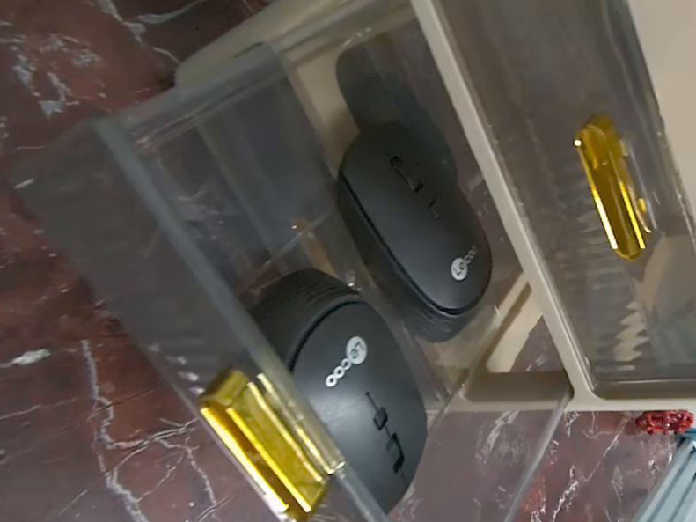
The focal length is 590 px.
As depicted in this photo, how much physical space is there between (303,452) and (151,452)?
0.128 metres

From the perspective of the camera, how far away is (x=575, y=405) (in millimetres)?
252

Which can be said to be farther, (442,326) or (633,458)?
(633,458)

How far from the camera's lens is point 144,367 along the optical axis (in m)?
0.299

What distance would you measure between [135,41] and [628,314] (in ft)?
0.851

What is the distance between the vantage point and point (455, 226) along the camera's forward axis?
10.56 inches

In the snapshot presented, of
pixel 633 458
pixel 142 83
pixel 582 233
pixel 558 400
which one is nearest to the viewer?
pixel 582 233

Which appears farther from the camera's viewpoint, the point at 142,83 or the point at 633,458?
the point at 633,458

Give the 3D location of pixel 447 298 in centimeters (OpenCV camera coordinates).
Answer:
(4.5, 1.5, 26.1)

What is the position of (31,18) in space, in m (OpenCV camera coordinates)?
(-0.127, -0.097, 0.288)

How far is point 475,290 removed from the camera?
27.1cm

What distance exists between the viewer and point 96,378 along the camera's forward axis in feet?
0.939

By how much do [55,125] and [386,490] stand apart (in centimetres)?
20.0

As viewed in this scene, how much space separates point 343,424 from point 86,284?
0.135 metres

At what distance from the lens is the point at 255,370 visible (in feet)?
0.608

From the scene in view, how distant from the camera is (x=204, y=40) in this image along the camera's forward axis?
34.0cm

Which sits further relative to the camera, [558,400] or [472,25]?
[558,400]

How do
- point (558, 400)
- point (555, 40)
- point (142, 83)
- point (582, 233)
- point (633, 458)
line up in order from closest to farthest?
1. point (555, 40)
2. point (582, 233)
3. point (558, 400)
4. point (142, 83)
5. point (633, 458)

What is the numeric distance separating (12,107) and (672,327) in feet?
0.903

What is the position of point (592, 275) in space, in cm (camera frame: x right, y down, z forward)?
(9.4, 0.6, 21.3)

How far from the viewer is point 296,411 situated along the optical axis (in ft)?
0.611

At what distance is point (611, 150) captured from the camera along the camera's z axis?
0.182 metres
